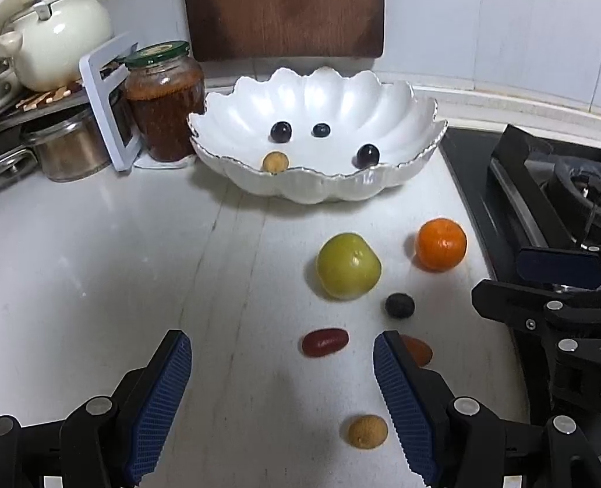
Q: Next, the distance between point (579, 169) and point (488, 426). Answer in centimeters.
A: 39.9 centimeters or so.
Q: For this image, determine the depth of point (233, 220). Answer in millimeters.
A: Close to 348 millimeters.
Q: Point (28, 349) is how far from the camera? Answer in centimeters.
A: Somewhere near 24.1 centimeters.
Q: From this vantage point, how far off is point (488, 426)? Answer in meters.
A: It's roughly 0.066 meters from the lens.
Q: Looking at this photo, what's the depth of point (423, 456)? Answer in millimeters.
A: Approximately 70 millimeters.
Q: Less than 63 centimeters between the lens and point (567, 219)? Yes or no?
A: yes
